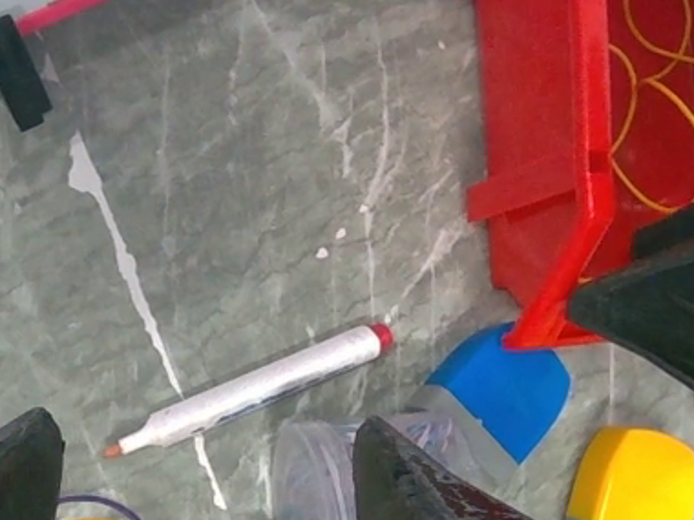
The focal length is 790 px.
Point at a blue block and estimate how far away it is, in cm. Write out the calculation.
Location: (503, 391)
Endpoints: (462, 342), (553, 424)
Apparent size = √((553 - 462)² + (424 - 342)²) = 122 px
Physical size ≈ 4.5 cm
Depth = focal length · physical size / apparent size = 790 · 4.5 / 122 = 29.1 cm
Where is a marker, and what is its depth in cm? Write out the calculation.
Location: (251, 389)
Endpoints: (105, 452), (391, 332)
Apparent size = √((391 - 105)² + (452 - 332)²) = 310 px
Physical size ≈ 11.1 cm
Depth = focal length · physical size / apparent size = 790 · 11.1 / 310 = 28.3 cm
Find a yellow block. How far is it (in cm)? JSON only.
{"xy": [634, 489], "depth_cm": 29.7}
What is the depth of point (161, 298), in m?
0.283
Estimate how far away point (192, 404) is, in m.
0.277
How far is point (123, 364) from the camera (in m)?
0.279
